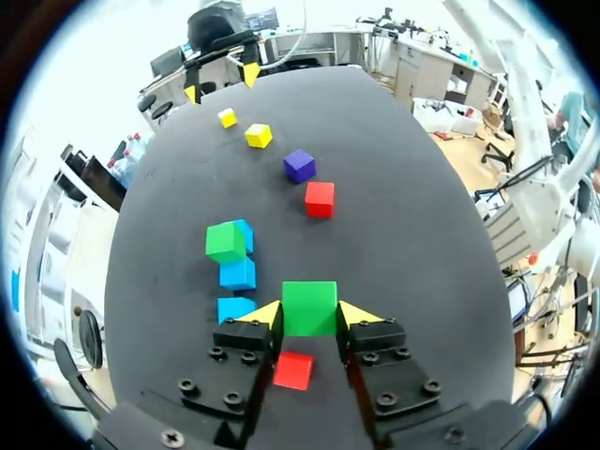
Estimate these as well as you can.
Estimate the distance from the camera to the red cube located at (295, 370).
14cm.

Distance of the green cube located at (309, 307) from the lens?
10cm.

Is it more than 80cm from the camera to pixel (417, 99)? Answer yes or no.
Yes.

